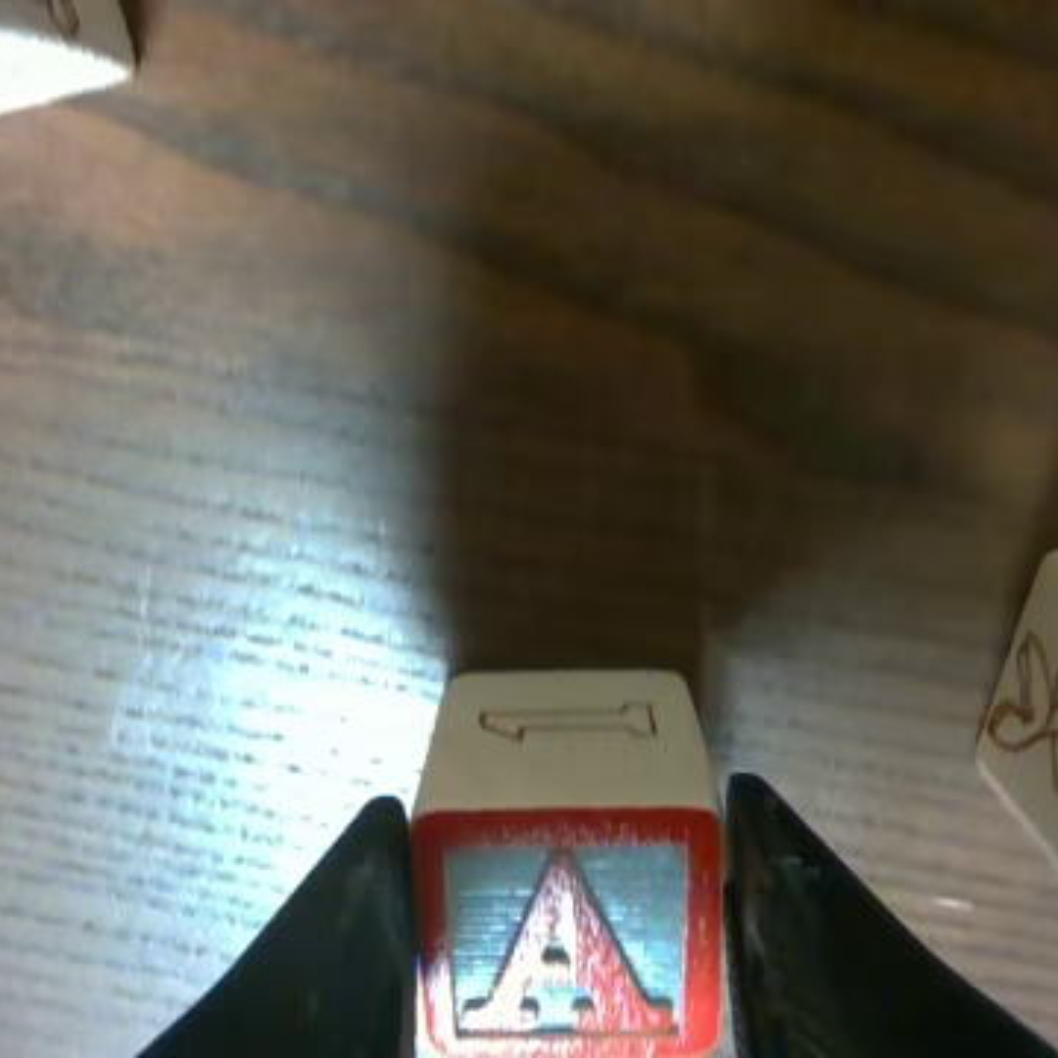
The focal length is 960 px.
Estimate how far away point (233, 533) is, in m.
0.113
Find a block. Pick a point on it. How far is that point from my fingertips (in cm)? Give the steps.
Where the fingertips would meet: pixel (541, 875), depth ≈ 9.5 cm
Block: pixel (568, 824), depth ≈ 8.6 cm
Ahead = object depth - fingertip depth = 8.6 - 9.5 = -0.9 cm
Right of the fingertips ≈ 0.2 cm
Down from the fingertips ≈ -0.8 cm
Straight-line distance = √(ahead² + right² + down²) = √((-0.9)² + 0.2² + (-0.8)²) = 1.2 cm
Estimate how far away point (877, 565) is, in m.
0.112
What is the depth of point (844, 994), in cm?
6.0
